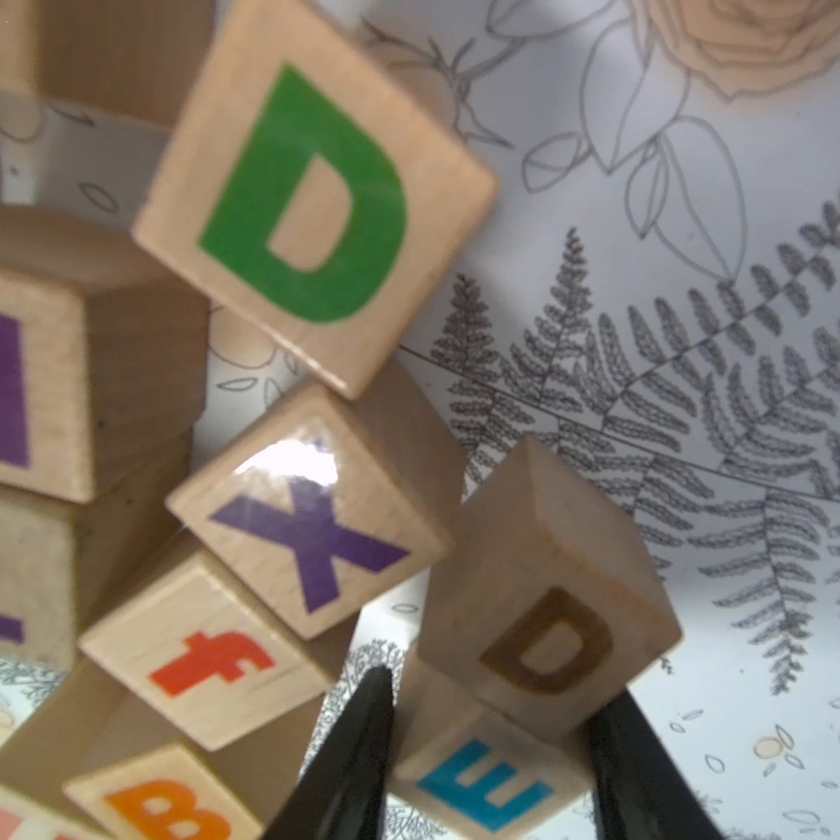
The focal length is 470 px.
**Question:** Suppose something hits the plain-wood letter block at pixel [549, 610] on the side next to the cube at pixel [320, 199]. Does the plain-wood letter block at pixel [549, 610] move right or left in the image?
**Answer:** right

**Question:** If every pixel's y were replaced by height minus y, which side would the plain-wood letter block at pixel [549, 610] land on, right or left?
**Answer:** right

